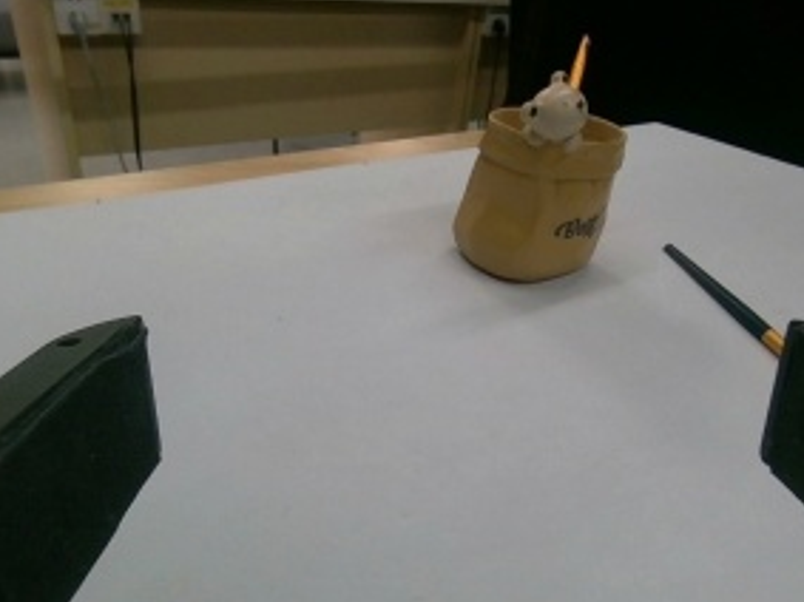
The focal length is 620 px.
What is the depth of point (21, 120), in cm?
270.2
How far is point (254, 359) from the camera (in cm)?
26.0
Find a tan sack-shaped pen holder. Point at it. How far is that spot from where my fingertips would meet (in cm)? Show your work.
Where the fingertips would meet: at (449, 343), depth ≈ 11.2 cm
Tan sack-shaped pen holder: at (529, 217), depth ≈ 31.5 cm
Ahead = object depth − fingertip depth = 31.5 − 11.2 = 20.3 cm
Right of the fingertips ≈ 5.9 cm
Down from the fingertips ≈ -6.1 cm
Distance = √(ahead² + right² + down²) = √(20.3² + 5.9² + (-6.1)²) = 22.0 cm
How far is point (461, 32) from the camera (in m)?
1.846
